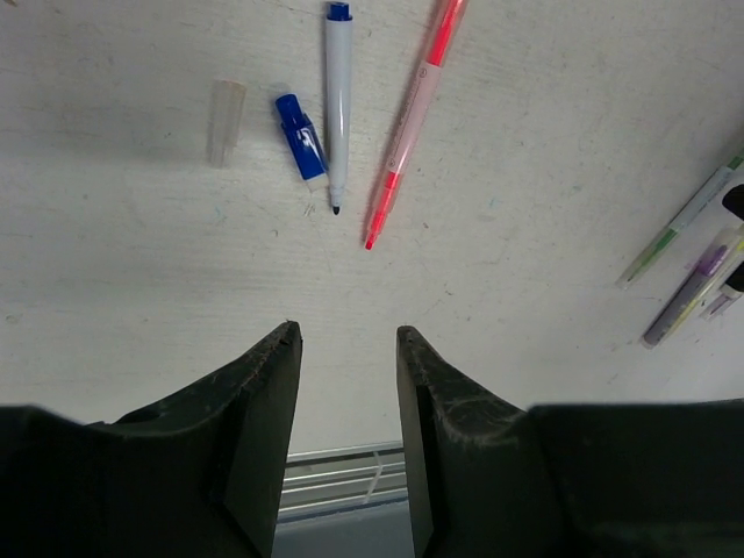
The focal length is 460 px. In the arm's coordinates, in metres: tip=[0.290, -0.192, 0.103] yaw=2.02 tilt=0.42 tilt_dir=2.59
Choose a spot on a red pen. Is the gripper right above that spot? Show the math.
Red pen: pixel (412, 109)
Going straight down, the gripper lands at: (286, 210)
Error right in the picture ≈ 0.058 m
Error up in the picture ≈ 0.043 m
Picture right, in the arm's axes = (cos(yaw), sin(yaw)) = (cos(2.02), sin(2.02)) = (-0.434, 0.901)
Picture up, in the arm's axes = (-sin(yaw), cos(yaw)) = (-0.901, -0.434)
Move = error right × picture right + error up × picture up = 0.058 × (-0.434, 0.901) + 0.043 × (-0.901, -0.434) = (-0.064, 0.034) m
Goal = tip + move = (0.290, -0.192) + (-0.064, 0.034) = (0.226, -0.158) m
Length of the move = √((-0.064)² + 0.034²) = 0.072 m
Lined up (within 0.02 m)? 0.072 ≥ 0.02, so no
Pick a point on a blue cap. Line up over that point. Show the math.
Blue cap: pixel (298, 128)
Going straight down, the gripper lands at: (286, 210)
Error right in the picture ≈ 0.006 m
Error up in the picture ≈ 0.043 m
Picture right, in the arm's axes = (cos(yaw), sin(yaw)) = (cos(2.02), sin(2.02)) = (-0.434, 0.901)
Picture up, in the arm's axes = (-sin(yaw), cos(yaw)) = (-0.901, -0.434)
Move = error right × picture right + error up × picture up = 0.006 × (-0.434, 0.901) + 0.043 × (-0.901, -0.434) = (-0.041, -0.013) m
Goal = tip + move = (0.290, -0.192) + (-0.041, -0.013) = (0.249, -0.205) m
Length of the move = √((-0.041)² + (-0.013)²) = 0.043 m
Lined up before the move (within 0.02 m)? 0.043 ≥ 0.02, so no
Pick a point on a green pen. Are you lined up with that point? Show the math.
Green pen: pixel (716, 183)
Going straight down, the gripper lands at: (286, 210)
Error right in the picture ≈ 0.287 m
Error up in the picture ≈ -0.029 m (as if seen from straight overhead; perspective puts the point's pixel above the landing spot)
Picture right, in the arm's axes = (cos(yaw), sin(yaw)) = (cos(2.02), sin(2.02)) = (-0.434, 0.901)
Picture up, in the arm's axes = (-sin(yaw), cos(yaw)) = (-0.901, -0.434)
Move = error right × picture right + error up × picture up = 0.287 × (-0.434, 0.901) + (-0.029) × (-0.901, -0.434) = (-0.098, 0.271) m
Goal = tip + move = (0.290, -0.192) + (-0.098, 0.271) = (0.192, 0.079) m
Length of the move = √((-0.098)² + 0.271²) = 0.288 m
Lined up (within 0.02 m)? 0.288 ≥ 0.02, so no
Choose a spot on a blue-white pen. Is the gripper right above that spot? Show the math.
Blue-white pen: pixel (340, 18)
Going straight down, the gripper lands at: (286, 210)
Error right in the picture ≈ 0.026 m
Error up in the picture ≈ 0.080 m
Picture right, in the arm's axes = (cos(yaw), sin(yaw)) = (cos(2.02), sin(2.02)) = (-0.434, 0.901)
Picture up, in the arm's axes = (-sin(yaw), cos(yaw)) = (-0.901, -0.434)
Move = error right × picture right + error up × picture up = 0.026 × (-0.434, 0.901) + 0.080 × (-0.901, -0.434) = (-0.083, -0.011) m
Goal = tip + move = (0.290, -0.192) + (-0.083, -0.011) = (0.207, -0.203) m
Length of the move = √((-0.083)² + (-0.011)²) = 0.084 m
Lined up (within 0.02 m)? 0.084 ≥ 0.02, so no
